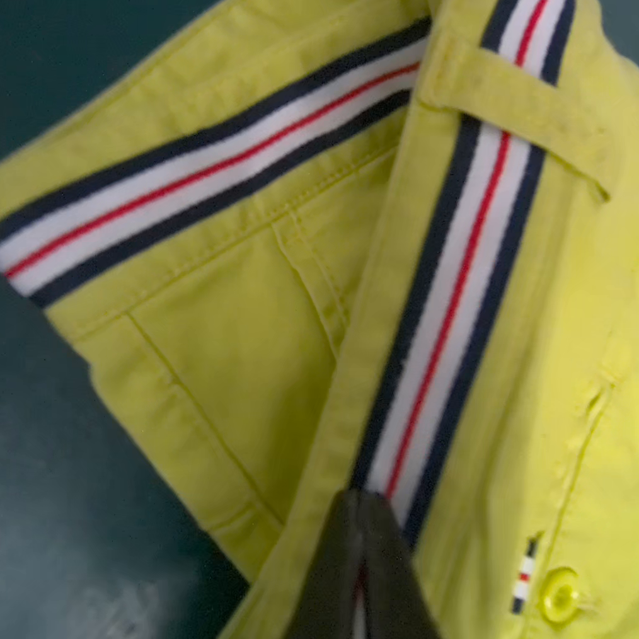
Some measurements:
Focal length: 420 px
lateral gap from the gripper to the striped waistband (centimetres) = 2.3 right
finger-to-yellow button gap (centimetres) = 7.9
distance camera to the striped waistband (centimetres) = 10.5
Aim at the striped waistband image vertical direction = up
